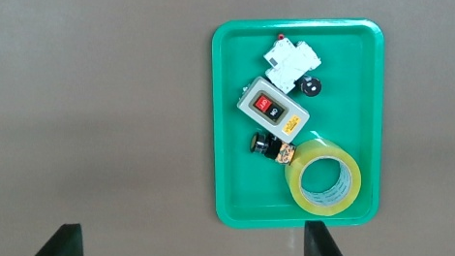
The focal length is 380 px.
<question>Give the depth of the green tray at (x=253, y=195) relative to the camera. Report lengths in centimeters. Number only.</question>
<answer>63</answer>
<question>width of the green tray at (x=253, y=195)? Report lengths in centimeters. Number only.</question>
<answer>26</answer>
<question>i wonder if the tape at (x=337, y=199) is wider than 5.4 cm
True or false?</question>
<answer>true</answer>
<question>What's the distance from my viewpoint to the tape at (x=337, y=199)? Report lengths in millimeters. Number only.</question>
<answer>590</answer>
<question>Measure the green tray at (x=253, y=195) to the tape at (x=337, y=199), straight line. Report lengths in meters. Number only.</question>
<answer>0.14</answer>
